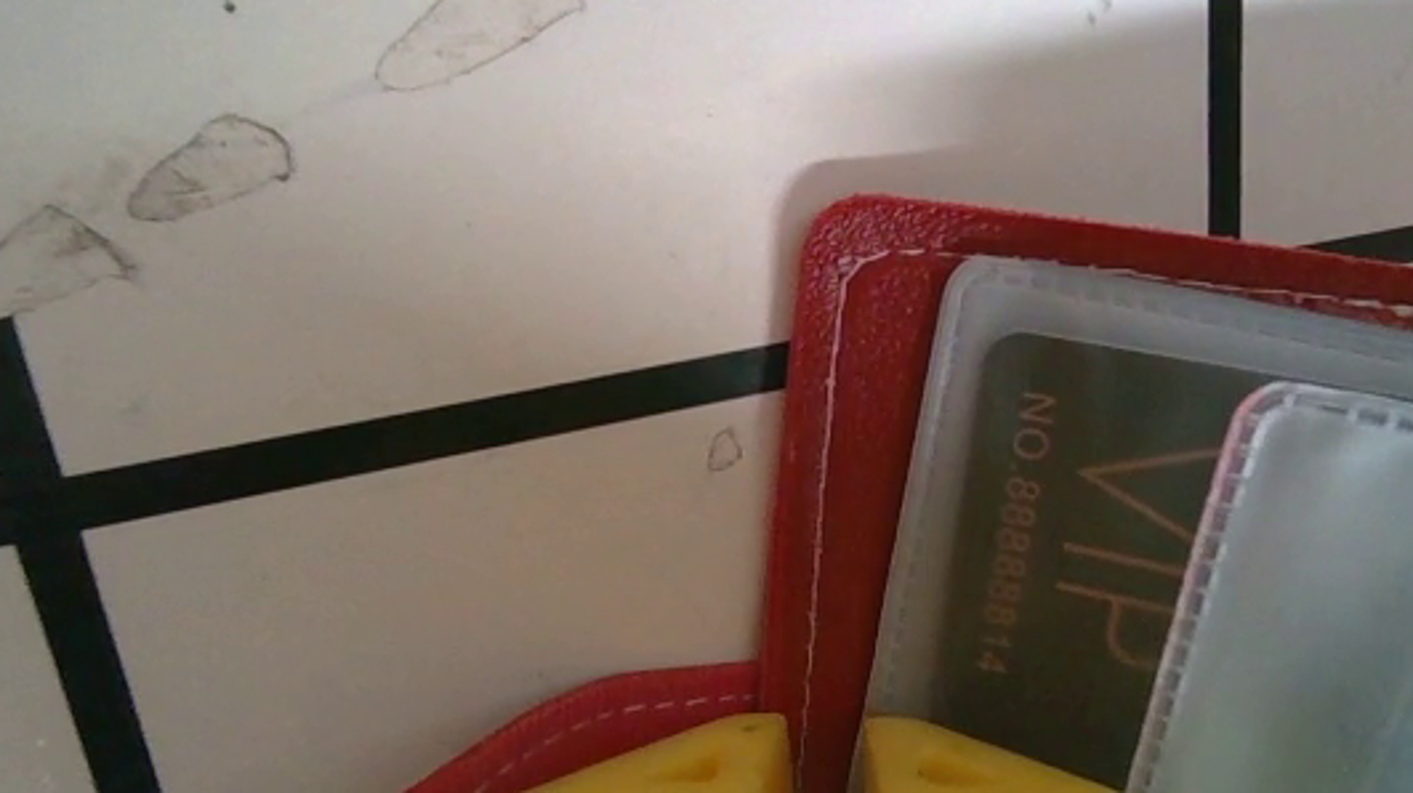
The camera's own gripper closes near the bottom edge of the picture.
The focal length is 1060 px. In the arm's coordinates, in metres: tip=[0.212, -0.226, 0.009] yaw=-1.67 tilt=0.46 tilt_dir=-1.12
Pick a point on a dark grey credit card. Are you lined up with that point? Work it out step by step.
Dark grey credit card: pixel (1097, 440)
Going straight down, the gripper lands at: (822, 762)
Error right in the image: about 0.016 m
Error up in the image: about 0.032 m
Image right, in the arm's axes = (cos(yaw), sin(yaw)) = (cos(-1.67), sin(-1.67)) = (-0.099, -0.995)
Image up, in the arm's axes = (-sin(yaw), cos(yaw)) = (0.995, -0.099)
Move = error right * image right + error up * image up = 0.016 * (-0.099, -0.995) + 0.032 * (0.995, -0.099) = (0.030, -0.019) m
Goal = tip + move = (0.212, -0.226) + (0.030, -0.019) = (0.242, -0.245) m
Length of the move = sqrt(0.030^2 + (-0.019)^2) = 0.036 m
Lined up (within 0.02 m)? 0.036 >= 0.02, so no
